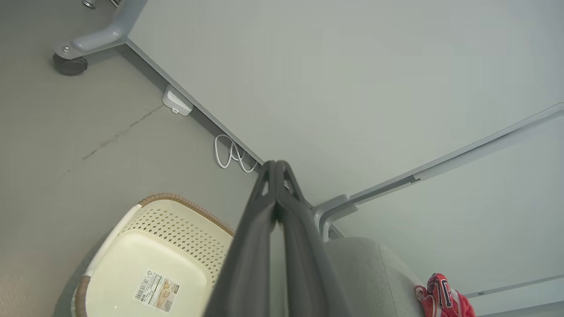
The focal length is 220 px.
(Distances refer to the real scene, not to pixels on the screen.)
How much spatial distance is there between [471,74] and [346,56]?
349mm

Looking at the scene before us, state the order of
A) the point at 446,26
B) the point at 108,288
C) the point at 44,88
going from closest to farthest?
the point at 108,288 → the point at 44,88 → the point at 446,26

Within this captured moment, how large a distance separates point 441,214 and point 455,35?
72.3cm

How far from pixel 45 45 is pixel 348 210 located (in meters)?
1.115

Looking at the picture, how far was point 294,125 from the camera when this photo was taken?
28.58 inches

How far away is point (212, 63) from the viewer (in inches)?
24.80

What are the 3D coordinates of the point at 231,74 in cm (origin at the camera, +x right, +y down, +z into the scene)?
(-15.2, -23.0, 64.5)

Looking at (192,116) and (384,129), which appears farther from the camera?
(192,116)

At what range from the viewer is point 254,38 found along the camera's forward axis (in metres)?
0.578

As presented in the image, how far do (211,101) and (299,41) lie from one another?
334 millimetres

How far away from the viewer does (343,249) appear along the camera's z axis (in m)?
0.650

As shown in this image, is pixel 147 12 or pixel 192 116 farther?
pixel 192 116

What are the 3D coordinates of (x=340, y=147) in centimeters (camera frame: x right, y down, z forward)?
(20.7, -1.5, 76.0)

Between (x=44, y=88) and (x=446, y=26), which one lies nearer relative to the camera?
(x=44, y=88)

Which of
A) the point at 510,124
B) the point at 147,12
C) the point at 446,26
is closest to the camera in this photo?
the point at 446,26

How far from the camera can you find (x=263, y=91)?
667mm

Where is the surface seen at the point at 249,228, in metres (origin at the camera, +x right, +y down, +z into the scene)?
(-0.010, 0.024, 0.067)

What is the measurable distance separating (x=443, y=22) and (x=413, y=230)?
0.861 meters

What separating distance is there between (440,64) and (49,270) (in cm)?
94.9

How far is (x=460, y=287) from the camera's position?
4.091 feet

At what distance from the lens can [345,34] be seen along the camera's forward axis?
0.550 meters

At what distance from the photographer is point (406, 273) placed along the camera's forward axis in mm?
602

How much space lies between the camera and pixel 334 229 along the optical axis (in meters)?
1.054
